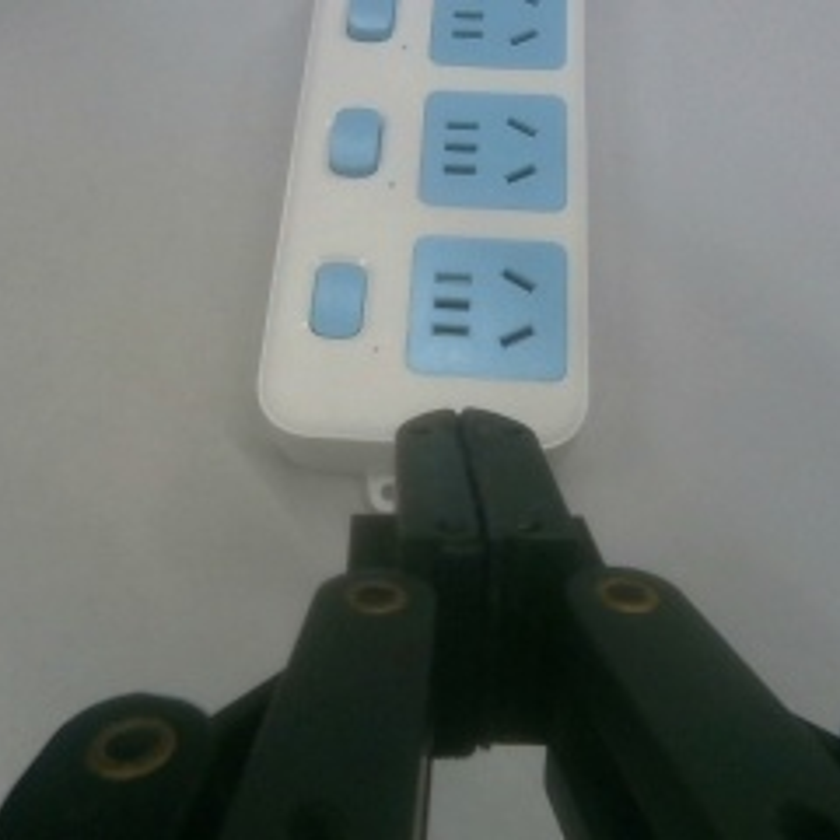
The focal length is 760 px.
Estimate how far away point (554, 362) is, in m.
0.161
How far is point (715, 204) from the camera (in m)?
0.207
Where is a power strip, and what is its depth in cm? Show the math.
Pixel: (432, 267)
Opposite edges: (281, 239), (586, 239)
Apparent span = 586 - 281 = 305 px
Real span ~ 6.9 cm
Depth = focal length * real span / apparent span = 760 * 6.9 / 305 = 17.2 cm
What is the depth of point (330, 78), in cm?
19.0
